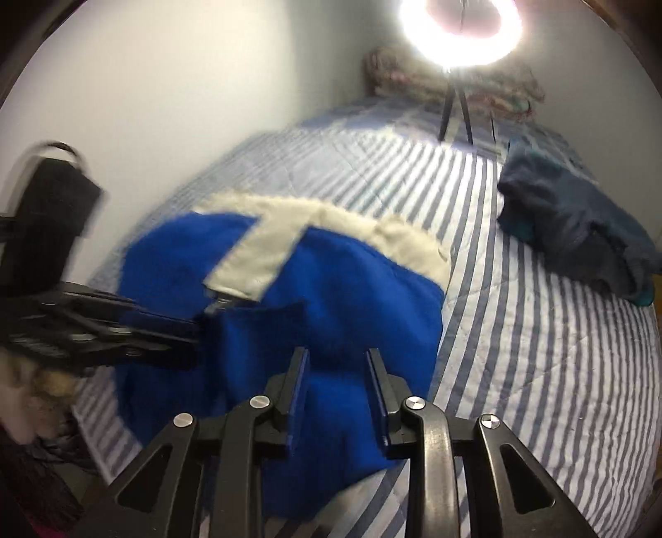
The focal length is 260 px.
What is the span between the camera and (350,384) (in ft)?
0.463

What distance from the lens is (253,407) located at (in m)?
0.071

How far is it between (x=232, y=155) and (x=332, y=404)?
541 millimetres

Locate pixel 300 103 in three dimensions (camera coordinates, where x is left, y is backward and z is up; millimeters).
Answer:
(101, -658, 581)

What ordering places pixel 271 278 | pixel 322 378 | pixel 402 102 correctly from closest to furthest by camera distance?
pixel 322 378 → pixel 271 278 → pixel 402 102

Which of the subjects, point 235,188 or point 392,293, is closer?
point 392,293

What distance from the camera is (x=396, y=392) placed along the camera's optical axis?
3.20 inches

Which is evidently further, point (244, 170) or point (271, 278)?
point (244, 170)

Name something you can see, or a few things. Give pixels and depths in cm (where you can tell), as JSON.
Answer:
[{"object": "tripod", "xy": [463, 110]}, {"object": "bed", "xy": [516, 331], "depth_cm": 18.5}, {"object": "jacket", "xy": [352, 272], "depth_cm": 18.1}]

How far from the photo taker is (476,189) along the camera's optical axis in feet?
1.056

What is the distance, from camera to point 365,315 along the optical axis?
0.519 feet

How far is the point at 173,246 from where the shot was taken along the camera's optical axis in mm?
224

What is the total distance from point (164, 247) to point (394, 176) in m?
0.326

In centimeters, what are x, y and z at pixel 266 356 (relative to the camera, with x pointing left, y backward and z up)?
(4.3, -15.8, -4.6)

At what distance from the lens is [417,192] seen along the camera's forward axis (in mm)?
322

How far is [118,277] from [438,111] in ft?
3.210

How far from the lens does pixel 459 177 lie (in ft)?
1.130

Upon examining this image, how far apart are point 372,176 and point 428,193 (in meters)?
0.087
